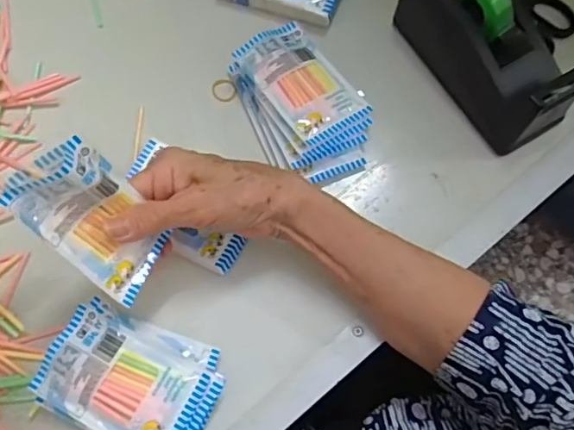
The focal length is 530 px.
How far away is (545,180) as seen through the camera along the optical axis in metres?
0.417

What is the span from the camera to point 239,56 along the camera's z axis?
16.70 inches

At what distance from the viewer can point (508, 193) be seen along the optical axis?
42.2 centimetres

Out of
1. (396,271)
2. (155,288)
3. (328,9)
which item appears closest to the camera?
(396,271)

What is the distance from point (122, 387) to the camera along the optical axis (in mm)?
348

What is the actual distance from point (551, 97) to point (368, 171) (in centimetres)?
13.7

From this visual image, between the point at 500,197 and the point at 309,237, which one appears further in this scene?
the point at 500,197

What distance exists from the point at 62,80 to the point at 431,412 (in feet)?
1.355

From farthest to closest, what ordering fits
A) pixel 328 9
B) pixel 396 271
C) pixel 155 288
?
1. pixel 328 9
2. pixel 155 288
3. pixel 396 271

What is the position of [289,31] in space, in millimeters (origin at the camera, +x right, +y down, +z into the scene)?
(2, -151, 436)

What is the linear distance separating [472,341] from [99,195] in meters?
0.245

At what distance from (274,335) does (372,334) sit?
0.235 feet

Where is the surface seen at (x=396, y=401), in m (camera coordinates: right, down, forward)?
(0.089, 0.152, 0.442)

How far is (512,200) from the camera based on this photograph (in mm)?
418

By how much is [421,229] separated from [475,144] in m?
0.082

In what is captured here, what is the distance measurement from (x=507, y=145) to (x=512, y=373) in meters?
0.172

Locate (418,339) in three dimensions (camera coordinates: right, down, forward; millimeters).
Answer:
(86, 82, 357)

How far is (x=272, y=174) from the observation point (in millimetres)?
339

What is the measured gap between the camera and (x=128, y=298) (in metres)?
0.338

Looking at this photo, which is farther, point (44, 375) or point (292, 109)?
point (292, 109)

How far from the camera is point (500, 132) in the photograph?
0.408m

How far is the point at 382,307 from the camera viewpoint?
35.8 cm
